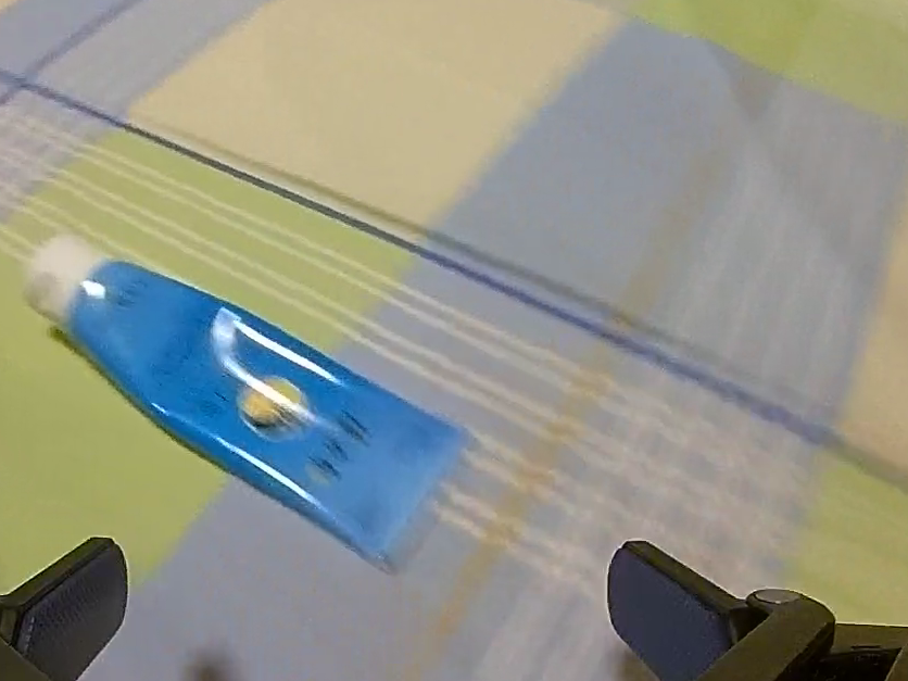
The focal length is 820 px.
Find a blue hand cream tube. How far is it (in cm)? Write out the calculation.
Pixel: (280, 415)
Endpoints: (194, 449), (265, 321)
Apparent size = √((265 - 194)² + (449 - 321)²) = 146 px
True size ≈ 4.2 cm
Depth = focal length · true size / apparent size = 820 · 4.2 / 146 = 23.6 cm
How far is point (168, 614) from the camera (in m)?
0.20
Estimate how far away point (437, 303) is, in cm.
24.9
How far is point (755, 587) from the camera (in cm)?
18.7
